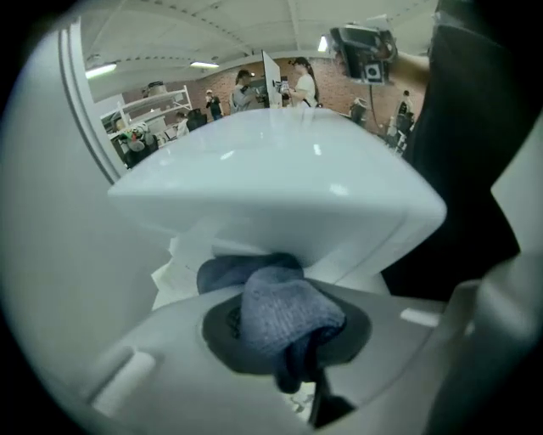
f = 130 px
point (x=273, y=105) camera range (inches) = 52
